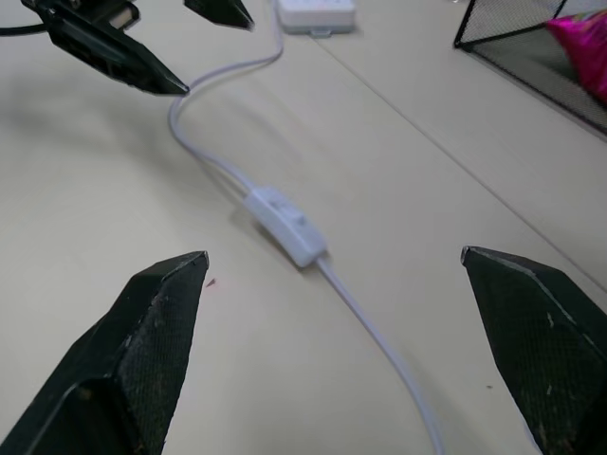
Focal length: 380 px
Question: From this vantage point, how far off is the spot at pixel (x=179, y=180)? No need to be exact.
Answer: Around 27 centimeters.

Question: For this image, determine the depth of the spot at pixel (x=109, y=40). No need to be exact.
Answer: Around 20 centimeters.

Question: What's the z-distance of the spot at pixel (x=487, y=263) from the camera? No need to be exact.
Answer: Around 9 centimeters.

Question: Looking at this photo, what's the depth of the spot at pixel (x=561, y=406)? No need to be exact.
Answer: Around 6 centimeters.

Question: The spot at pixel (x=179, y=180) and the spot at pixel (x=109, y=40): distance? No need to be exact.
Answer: Around 10 centimeters.

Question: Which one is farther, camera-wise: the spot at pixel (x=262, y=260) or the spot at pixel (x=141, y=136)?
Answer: The spot at pixel (x=141, y=136).

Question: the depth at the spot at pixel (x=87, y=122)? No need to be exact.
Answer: Around 30 centimeters.

